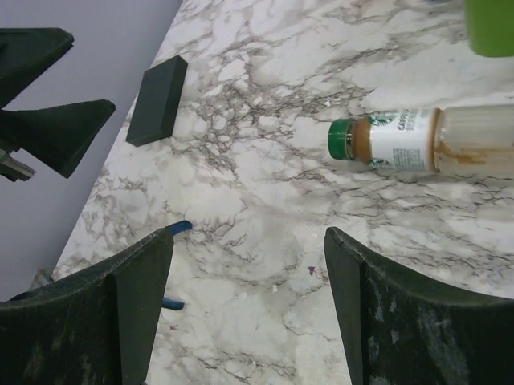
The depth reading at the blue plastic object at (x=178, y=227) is 43 centimeters.
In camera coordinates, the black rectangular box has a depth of 55 centimeters.
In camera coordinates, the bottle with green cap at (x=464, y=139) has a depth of 24 centimeters.
